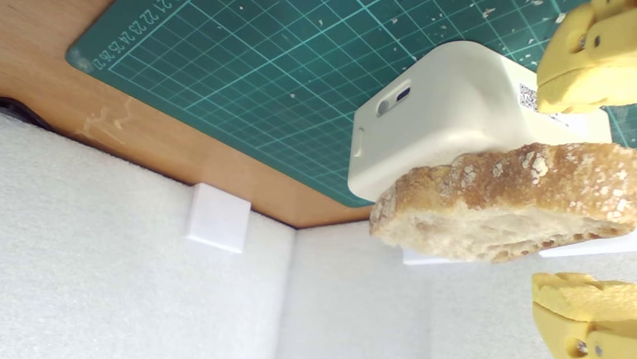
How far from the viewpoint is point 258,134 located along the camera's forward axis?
0.380 metres

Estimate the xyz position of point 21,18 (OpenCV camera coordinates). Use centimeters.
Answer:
(-20.0, -10.9, 28.5)

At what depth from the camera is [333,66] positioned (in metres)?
0.283

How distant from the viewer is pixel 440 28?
242mm

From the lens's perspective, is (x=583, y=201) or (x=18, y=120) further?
(x=18, y=120)

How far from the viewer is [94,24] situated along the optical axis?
28.0cm

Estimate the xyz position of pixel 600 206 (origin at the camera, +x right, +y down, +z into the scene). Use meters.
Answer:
(0.122, 0.012, 0.187)

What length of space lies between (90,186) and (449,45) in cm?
37.1

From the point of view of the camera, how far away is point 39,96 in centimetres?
37.1

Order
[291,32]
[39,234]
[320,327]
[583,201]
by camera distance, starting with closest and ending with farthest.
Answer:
[583,201] < [291,32] < [39,234] < [320,327]

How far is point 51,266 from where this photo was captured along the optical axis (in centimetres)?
39.8

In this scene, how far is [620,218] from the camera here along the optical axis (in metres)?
0.187

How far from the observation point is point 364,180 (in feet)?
0.955

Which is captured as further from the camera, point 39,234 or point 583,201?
point 39,234

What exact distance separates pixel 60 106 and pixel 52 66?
0.211 feet

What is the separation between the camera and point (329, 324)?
1.760 feet

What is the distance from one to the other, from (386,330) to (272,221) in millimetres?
223

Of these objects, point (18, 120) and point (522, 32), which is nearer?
point (522, 32)

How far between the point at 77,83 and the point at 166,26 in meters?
0.130

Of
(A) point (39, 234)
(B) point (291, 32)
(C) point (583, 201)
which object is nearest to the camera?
(C) point (583, 201)

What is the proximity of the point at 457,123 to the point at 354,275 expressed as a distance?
13.57 inches

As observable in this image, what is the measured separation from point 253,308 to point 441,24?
1.433 ft

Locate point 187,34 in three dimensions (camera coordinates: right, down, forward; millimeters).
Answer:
(-84, -92, 273)
